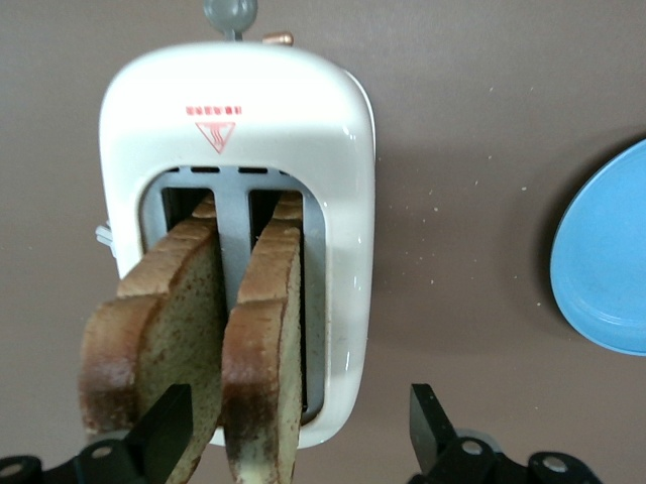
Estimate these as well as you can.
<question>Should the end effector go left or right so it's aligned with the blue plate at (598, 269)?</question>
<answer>Right.</answer>
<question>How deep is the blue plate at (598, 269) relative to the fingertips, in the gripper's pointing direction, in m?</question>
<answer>0.17 m.</answer>
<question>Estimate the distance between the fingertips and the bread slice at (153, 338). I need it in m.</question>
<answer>0.06 m.</answer>
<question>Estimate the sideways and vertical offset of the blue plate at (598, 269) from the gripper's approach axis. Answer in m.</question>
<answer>Right by 0.24 m, then up by 0.03 m.</answer>
